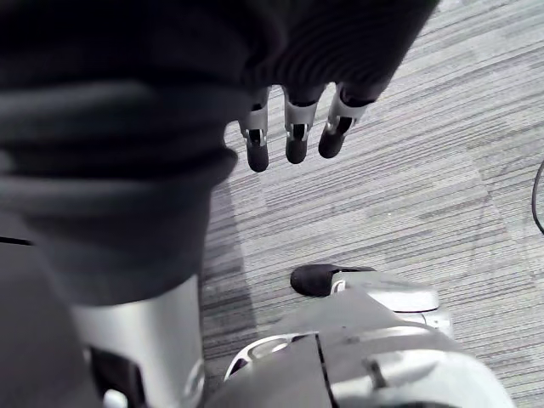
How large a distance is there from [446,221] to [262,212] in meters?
0.446

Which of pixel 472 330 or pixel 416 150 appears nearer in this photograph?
pixel 472 330

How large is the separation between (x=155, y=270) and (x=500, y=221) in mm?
748

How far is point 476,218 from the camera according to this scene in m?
0.584

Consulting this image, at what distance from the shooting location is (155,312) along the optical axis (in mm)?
72

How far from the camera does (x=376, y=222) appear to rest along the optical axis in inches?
25.05

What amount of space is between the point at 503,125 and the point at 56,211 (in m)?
0.859

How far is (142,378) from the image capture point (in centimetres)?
7.6

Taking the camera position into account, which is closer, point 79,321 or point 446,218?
point 79,321

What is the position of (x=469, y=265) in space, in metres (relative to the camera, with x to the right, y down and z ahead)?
(0.451, 0.113, 0.567)

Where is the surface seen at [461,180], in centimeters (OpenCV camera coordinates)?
(46.6, -8.1, 61.0)

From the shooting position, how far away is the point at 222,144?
0.069m

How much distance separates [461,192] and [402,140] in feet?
0.611

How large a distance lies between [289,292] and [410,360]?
553 millimetres

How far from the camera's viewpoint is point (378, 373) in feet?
0.364

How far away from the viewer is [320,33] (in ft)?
0.203

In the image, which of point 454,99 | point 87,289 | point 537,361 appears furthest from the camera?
point 454,99

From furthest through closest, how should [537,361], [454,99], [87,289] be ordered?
1. [454,99]
2. [537,361]
3. [87,289]

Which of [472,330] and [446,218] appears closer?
[472,330]

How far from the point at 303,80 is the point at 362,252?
611mm

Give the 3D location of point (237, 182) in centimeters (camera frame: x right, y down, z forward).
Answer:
(-8.1, -9.5, 75.8)

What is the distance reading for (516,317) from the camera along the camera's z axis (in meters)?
0.525

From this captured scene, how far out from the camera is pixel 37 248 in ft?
0.205
